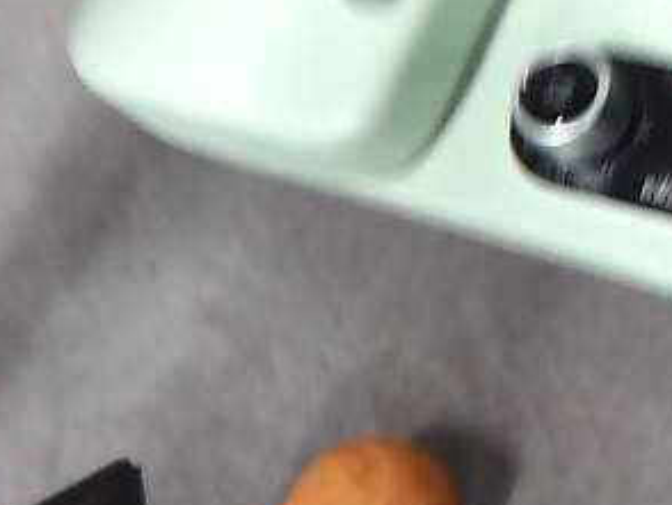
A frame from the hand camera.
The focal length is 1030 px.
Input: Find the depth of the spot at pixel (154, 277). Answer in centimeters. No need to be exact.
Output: 48
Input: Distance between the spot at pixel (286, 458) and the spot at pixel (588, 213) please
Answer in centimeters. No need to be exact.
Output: 16
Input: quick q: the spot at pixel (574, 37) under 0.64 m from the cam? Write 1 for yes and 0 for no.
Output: 1
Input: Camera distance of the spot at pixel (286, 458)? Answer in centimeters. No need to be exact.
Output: 41
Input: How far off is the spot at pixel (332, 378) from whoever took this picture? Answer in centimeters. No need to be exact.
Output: 41
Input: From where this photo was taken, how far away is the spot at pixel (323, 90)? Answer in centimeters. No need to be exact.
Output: 34
